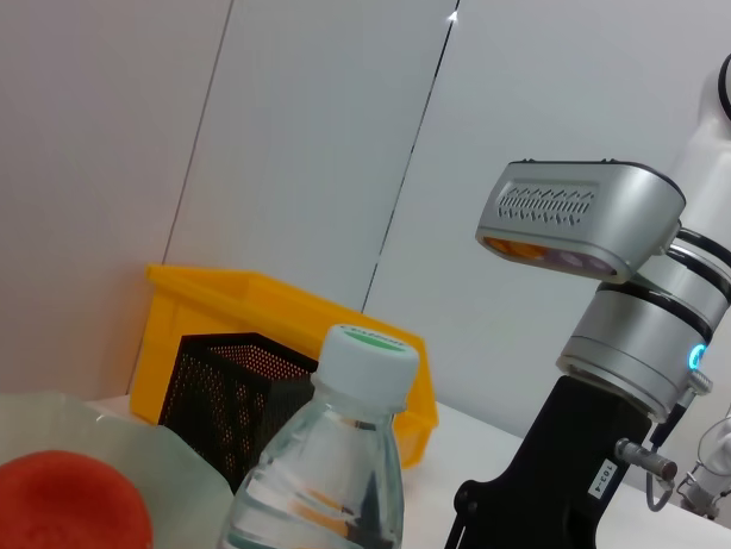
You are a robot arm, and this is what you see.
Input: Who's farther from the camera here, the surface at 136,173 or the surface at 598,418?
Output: The surface at 136,173, I'd say.
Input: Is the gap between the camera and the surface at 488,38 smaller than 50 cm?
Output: no
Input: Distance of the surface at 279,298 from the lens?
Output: That's 66.3 cm.
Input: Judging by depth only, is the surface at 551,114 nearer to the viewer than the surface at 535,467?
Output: no
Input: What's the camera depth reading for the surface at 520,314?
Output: Around 89.3 cm.
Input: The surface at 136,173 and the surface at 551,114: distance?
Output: About 53.0 cm.
